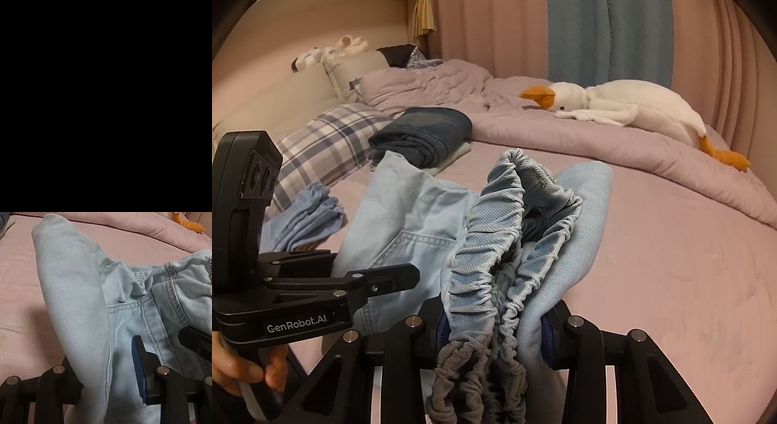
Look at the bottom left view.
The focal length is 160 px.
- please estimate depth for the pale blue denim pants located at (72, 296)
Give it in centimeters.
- Approximately 8.4 cm.
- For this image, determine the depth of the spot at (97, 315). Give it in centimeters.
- Approximately 9.5 cm.
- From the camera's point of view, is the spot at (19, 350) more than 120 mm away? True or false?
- True.
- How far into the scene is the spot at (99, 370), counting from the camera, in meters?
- Approximately 0.088 m.
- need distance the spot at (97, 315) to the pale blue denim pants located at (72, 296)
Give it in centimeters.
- Approximately 2.0 cm.
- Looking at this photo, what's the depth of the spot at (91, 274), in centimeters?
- Approximately 9.8 cm.
